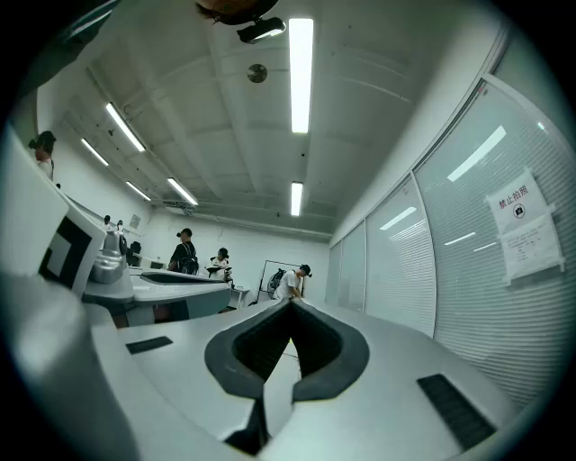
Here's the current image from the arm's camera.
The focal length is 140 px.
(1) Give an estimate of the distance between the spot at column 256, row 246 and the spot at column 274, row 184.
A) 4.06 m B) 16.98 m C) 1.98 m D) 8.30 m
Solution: C
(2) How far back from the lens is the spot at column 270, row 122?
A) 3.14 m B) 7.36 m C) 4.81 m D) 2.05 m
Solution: D
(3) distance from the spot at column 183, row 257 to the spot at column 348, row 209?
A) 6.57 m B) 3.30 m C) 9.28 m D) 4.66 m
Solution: B
